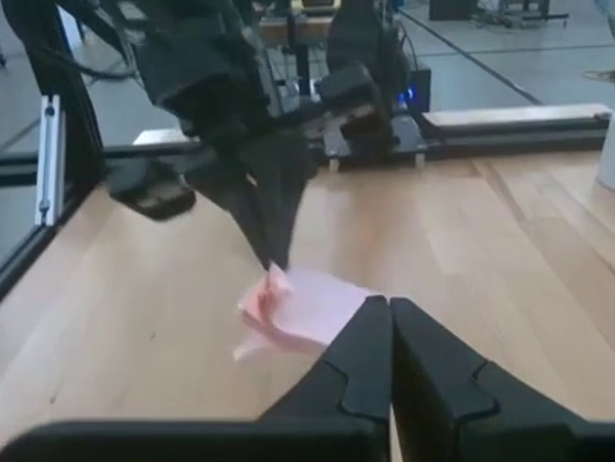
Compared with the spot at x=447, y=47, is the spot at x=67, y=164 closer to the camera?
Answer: yes
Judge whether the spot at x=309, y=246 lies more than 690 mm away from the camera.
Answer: no
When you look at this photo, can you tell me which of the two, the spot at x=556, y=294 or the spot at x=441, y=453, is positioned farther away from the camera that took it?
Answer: the spot at x=556, y=294
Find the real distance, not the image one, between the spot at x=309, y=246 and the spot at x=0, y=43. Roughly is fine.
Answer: 4908 mm
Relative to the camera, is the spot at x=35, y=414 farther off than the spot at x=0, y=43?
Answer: no
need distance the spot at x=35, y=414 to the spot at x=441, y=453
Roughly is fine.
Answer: 328 mm
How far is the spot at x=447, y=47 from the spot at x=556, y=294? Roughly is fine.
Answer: 4337 mm
